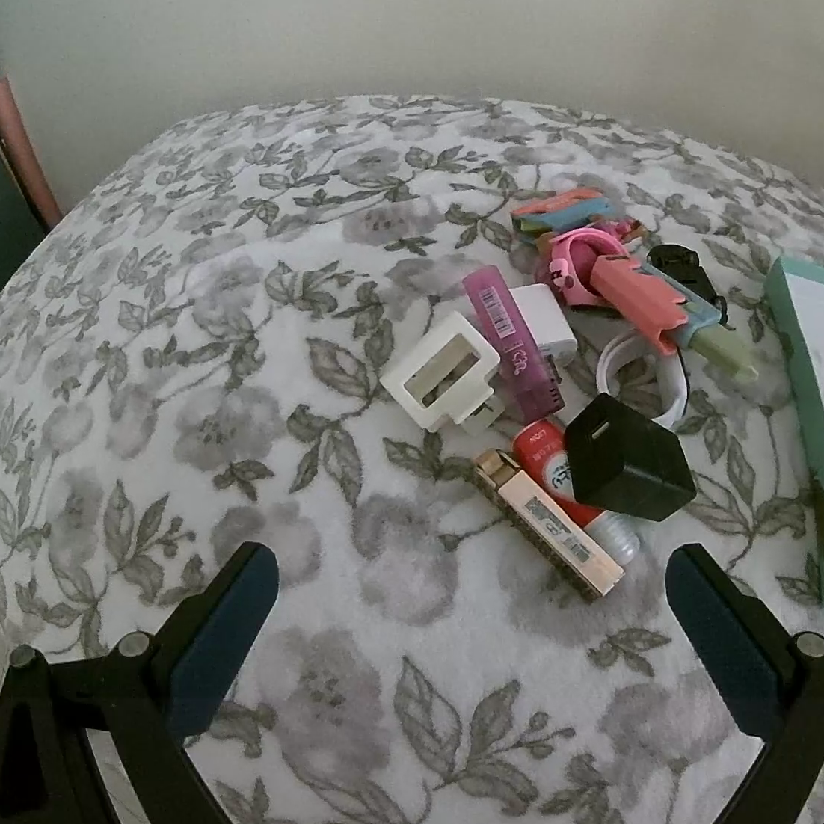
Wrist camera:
the beige harmonica-like bar at (550, 527)_width: 2.1 cm
depth to the purple tube at (513, 342): 21.9 cm
spatial distance the red tube at (550, 475) to the white plug adapter at (440, 371): 7.4 cm
nearer item, the white plug adapter at (440, 371) vs the black charger cube at (630, 463): the black charger cube
